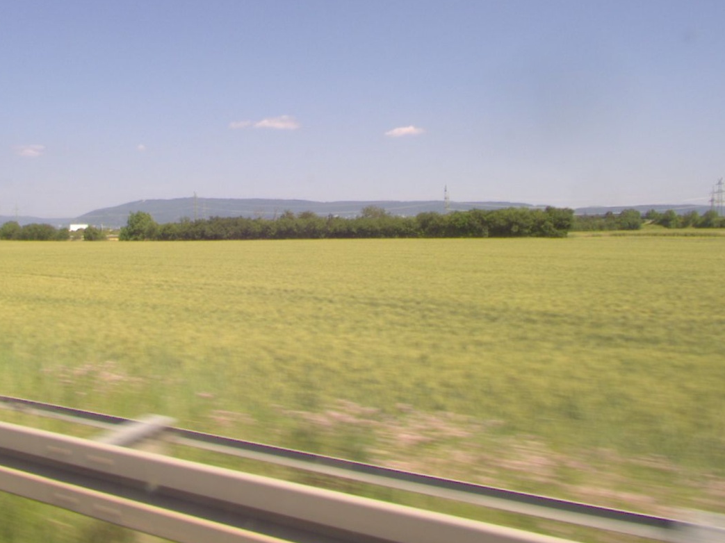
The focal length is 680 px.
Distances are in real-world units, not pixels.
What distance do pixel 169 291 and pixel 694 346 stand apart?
17.7 metres

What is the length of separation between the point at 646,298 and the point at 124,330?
1860 centimetres

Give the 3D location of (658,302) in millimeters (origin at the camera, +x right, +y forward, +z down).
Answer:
(9630, 24530, 942)

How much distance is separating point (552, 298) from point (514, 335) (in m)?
9.97

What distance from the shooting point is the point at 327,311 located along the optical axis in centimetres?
2030

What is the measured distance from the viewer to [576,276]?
1445 inches

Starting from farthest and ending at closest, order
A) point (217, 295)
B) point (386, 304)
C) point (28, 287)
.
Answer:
point (28, 287) → point (217, 295) → point (386, 304)

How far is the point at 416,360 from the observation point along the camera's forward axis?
11.0 metres

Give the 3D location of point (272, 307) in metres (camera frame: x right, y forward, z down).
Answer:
(-2.81, 20.90, 1.06)

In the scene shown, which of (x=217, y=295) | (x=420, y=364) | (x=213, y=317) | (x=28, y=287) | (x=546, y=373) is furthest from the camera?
(x=28, y=287)

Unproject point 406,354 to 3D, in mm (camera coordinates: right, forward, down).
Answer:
(671, 11382, 1283)

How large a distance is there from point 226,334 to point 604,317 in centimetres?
1103

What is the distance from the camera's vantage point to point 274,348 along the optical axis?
11555mm

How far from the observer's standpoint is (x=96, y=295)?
24.6 meters

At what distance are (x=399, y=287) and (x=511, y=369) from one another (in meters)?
17.2

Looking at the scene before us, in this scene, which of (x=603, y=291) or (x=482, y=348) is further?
(x=603, y=291)

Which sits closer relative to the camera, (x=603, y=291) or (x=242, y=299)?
(x=242, y=299)

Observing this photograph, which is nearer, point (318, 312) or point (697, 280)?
point (318, 312)

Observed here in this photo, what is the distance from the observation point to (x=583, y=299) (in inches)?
1006

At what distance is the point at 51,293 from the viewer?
24492mm

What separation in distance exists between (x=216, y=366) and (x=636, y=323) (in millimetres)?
13125

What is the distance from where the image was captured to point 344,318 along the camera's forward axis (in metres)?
19.0

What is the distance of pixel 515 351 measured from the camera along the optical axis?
12.7 m
